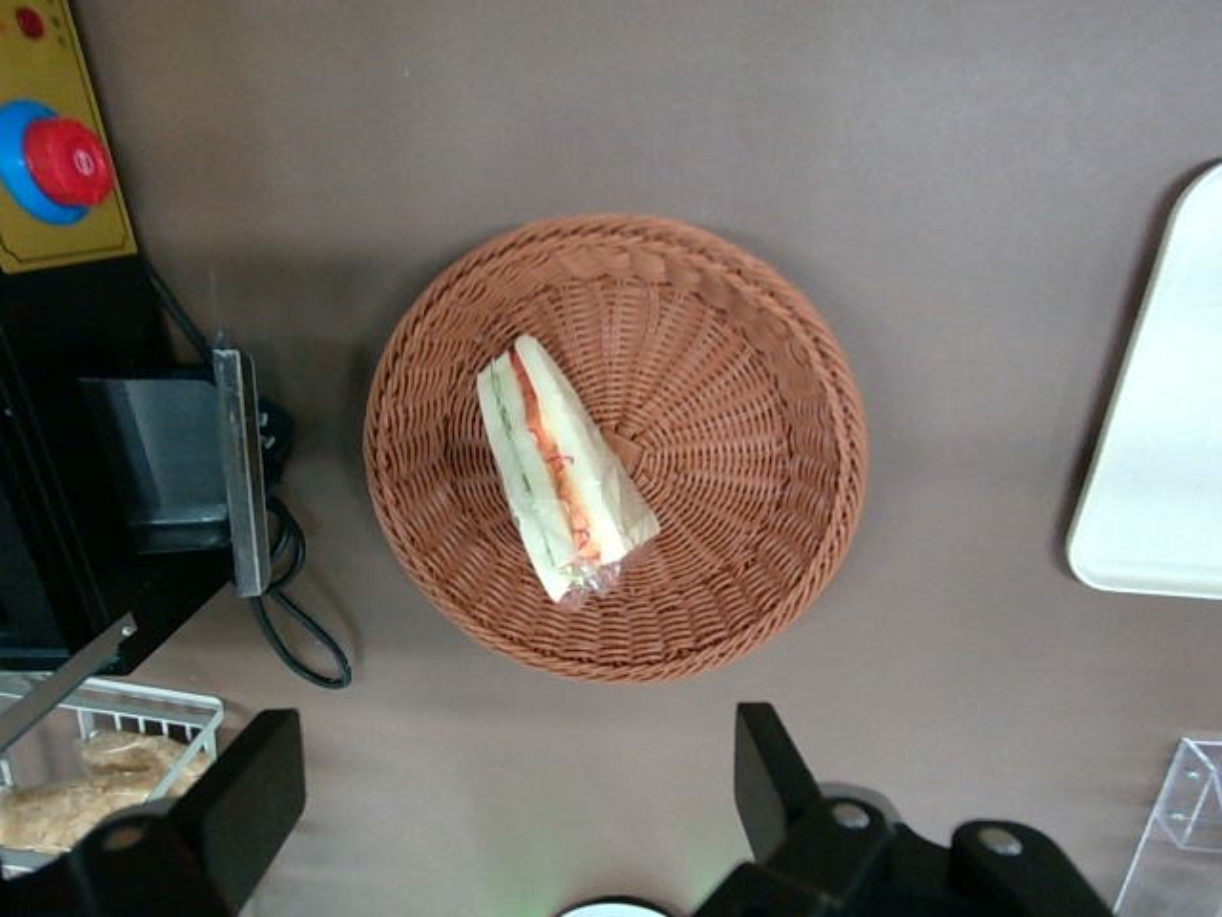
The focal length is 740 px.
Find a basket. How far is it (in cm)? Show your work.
Location: (715, 381)
Opposite edges: (365, 448), (865, 448)
Size in pixels = 865 - 365 = 500 px
True size ≈ 28.9 cm
Depth = focal length × true size / size in pixels = 740 × 28.9 / 500 = 42.8 cm
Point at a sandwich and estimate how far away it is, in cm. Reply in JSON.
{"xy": [579, 507], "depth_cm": 38.3}
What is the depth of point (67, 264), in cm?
39.5
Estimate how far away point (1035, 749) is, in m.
0.554
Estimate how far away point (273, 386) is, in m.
0.488
